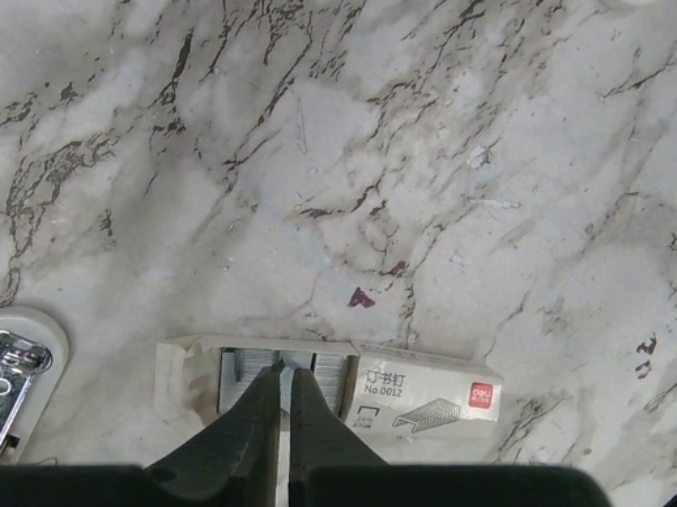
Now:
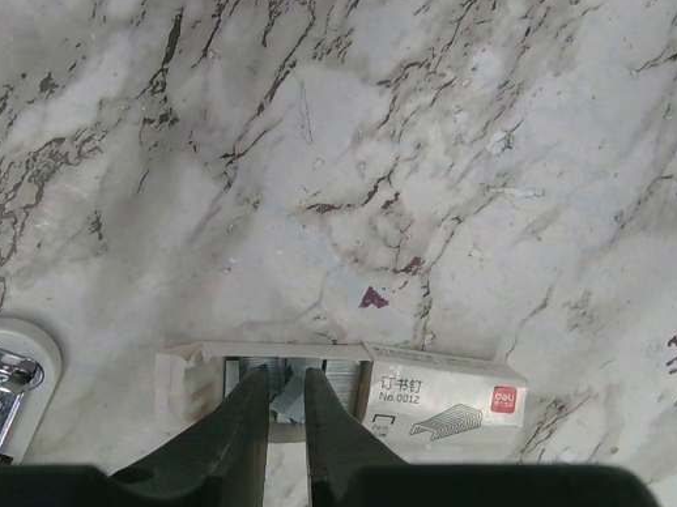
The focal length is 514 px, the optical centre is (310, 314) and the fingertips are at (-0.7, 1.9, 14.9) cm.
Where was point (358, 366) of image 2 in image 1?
[346, 361]
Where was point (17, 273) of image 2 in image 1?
[31, 265]
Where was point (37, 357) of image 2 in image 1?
[47, 343]
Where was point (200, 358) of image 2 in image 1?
[198, 349]
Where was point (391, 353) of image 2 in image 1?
[376, 350]
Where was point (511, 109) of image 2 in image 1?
[489, 127]
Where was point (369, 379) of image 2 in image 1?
[355, 373]
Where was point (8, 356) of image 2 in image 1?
[20, 341]
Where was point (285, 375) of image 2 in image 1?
[277, 366]
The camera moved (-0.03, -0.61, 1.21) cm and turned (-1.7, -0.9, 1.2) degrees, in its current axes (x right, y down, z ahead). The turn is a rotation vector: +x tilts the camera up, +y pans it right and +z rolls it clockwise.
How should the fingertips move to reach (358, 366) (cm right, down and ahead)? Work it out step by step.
In image 1: (346, 361)
Lens distortion: small
With the camera's turn undone = (346, 361) rotated by (1.7, 0.9, -1.2) degrees = (355, 345)
Parallax in y = 345 - 366 = -21 px
Pixels from centre = 345 - 314 = 31 px
Depth = (focal length · move down - pixels from centre · move ahead) / parallax = (514 · (-0.61) - 31 · 1.21) / (-21) = (-313.54 - 37.51) / (-21) = -351.05 / (-21) = 16.7 cm
Right of the camera = (x - centre x) · depth / focal length = (358 - 310) · 16.7 / 514 = 1.6 cm
Down from the camera = (y - centre y) · depth / focal length = (366 - 314) · 16.7 / 514 = 1.7 cm
Offset = (right, down, depth) - fingertips = (1.6, 1.7, 16.7) - (-0.7, 1.9, 14.9) = (2.3, -0.2, 1.8) cm
Would closing now pinch that exact spot? maybe
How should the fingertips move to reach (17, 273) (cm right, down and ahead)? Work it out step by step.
In image 1: (31, 265)
Lens distortion: small
With the camera's turn undone = (31, 265) rotated by (1.7, 0.9, -1.2) degrees = (39, 256)
Parallax in x = 39 - 17 = 22 px
Pixels from centre = 39 - 310 = -271 px
Depth = (focal length · move right - pixels from centre · move ahead) / parallax = (514 · (-0.03) - (-271) · 1.21) / 22 = (-15.42 - (-327.91)) / 22 = 312.49 / 22 = 14.2 cm
Right of the camera = (x - centre x) · depth / focal length = (17 - 310) · 14.2 / 514 = -8.1 cm
Down from the camera = (y - centre y) · depth / focal length = (273 - 314) · 14.2 / 514 = -1.1 cm
Offset = (right, down, depth) - fingertips = (-8.1, -1.1, 14.2) - (-0.7, 1.9, 14.9) = (-7.4, -3.0, -0.7) cm
Would closing now pinch that exact spot? no
